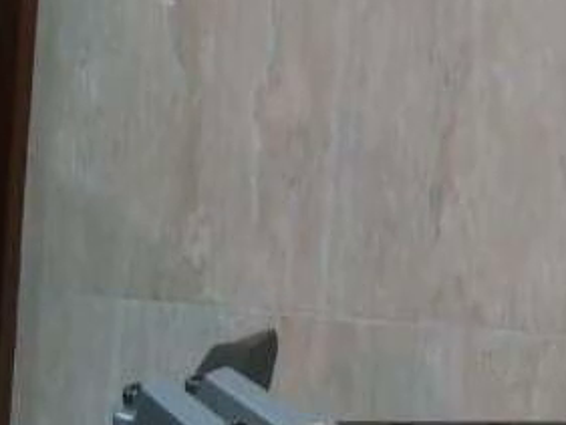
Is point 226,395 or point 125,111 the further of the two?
point 125,111

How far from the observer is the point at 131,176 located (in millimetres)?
424

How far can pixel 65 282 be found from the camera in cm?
43.1

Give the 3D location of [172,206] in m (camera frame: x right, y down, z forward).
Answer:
(-0.065, -0.004, 0.422)

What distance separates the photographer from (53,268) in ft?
1.414

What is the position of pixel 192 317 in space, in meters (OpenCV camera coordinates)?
(-0.053, 0.047, 0.424)

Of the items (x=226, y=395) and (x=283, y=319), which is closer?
(x=226, y=395)

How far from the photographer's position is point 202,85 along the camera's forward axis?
0.417m

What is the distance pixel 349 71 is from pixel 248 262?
0.109m

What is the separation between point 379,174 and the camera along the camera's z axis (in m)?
0.409

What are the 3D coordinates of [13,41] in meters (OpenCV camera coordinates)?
(-0.152, -0.076, 0.404)

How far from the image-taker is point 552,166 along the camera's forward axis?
398mm

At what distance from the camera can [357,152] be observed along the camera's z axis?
410mm

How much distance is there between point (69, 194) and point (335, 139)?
0.536 ft

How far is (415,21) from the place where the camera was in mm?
403

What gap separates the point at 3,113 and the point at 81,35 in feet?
0.183

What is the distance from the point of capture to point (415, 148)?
40.6 cm

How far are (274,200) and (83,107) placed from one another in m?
0.124

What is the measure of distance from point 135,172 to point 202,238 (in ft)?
0.167

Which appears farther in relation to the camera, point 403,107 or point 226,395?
point 403,107

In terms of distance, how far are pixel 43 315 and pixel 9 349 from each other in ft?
0.075
